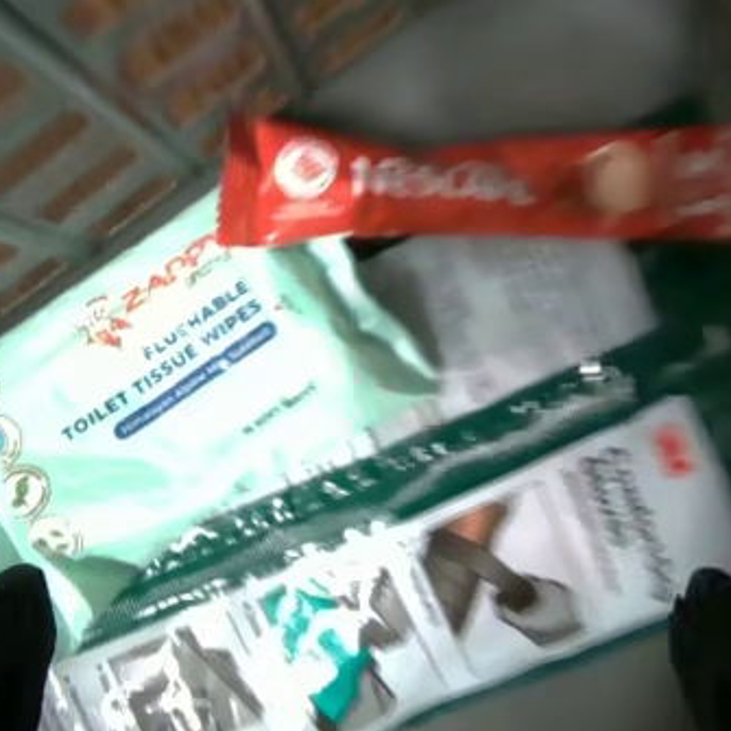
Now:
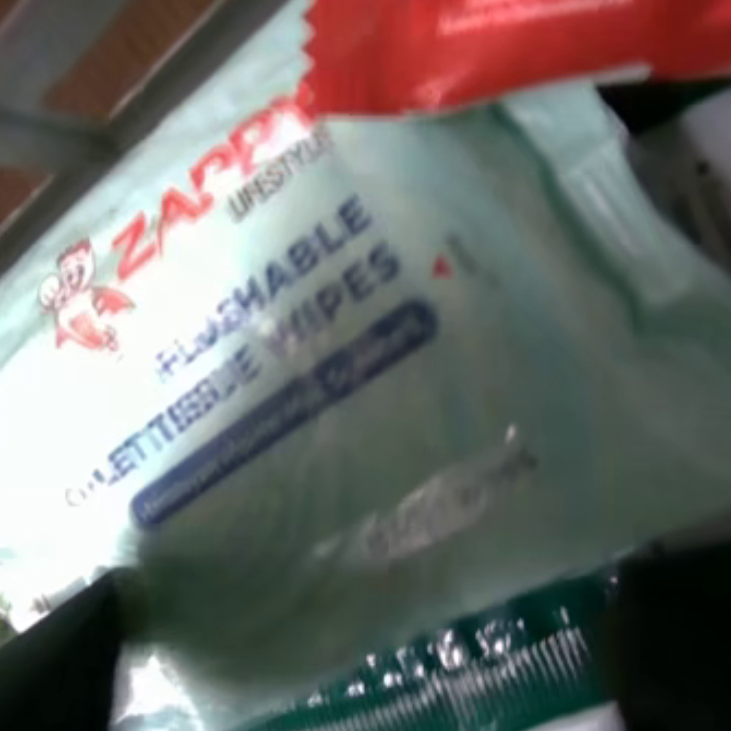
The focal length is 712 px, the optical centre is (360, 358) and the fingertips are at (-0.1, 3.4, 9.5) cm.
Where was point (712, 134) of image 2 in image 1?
[391, 262]
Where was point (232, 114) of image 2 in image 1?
[184, 241]
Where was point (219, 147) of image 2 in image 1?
[179, 255]
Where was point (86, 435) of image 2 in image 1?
[94, 390]
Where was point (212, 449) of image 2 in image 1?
[168, 392]
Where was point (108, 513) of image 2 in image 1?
[99, 434]
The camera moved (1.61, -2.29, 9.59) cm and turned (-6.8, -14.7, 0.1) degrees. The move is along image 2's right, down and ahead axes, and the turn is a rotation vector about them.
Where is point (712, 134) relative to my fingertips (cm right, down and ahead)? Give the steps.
Match in image 1: (391, 262)
Lens distortion: small
Corrected for the turn = (391, 262) rotated by (6.8, 14.7, -0.1) degrees = (583, 167)
Shift in x = 583 - 712 = -129 px
Pixels from centre = 583 - 360 = 223 px
Depth = (focal length * move right - pixels from centre * move ahead) / shift = (712 * 1.61 - 223 * 9.59) / (-129) = (1146.32 - 2138.57) / (-129) = -992.25 / (-129) = 7.7 cm
Right of the camera = (x - centre x) * depth / focal length = (712 - 360) * 7.7 / 712 = 3.8 cm
Down from the camera = (y - centre y) * depth / focal length = (134 - 358) * 7.7 / 712 = -2.4 cm
Offset = (right, down, depth) - fingertips = (3.8, -2.4, 7.7) - (-0.1, 3.4, 9.5) = (3.9, -5.8, -1.8) cm
Between the fingers? no
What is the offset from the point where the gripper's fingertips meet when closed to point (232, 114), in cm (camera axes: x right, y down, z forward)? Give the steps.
Match in image 1: (184, 241)
Lens distortion: small
Corrected for the turn = (184, 241) rotated by (6.8, 14.7, -0.1) degrees = (368, 157)
Shift in x = 368 - 232 = 136 px
Pixels from centre = 368 - 360 = 8 px
Depth = (focal length * move right - pixels from centre * move ahead) / shift = (712 * 1.61 - 8 * 9.59) / 136 = (1146.32 - 76.72) / 136 = 1069.6 / 136 = 7.9 cm
Right of the camera = (x - centre x) * depth / focal length = (232 - 360) * 7.9 / 712 = -1.4 cm
Down from the camera = (y - centre y) * depth / focal length = (114 - 358) * 7.9 / 712 = -2.7 cm
Offset = (right, down, depth) - fingertips = (-1.4, -2.7, 7.9) - (-0.1, 3.4, 9.5) = (-1.3, -6.1, -1.6) cm
Between the fingers? no
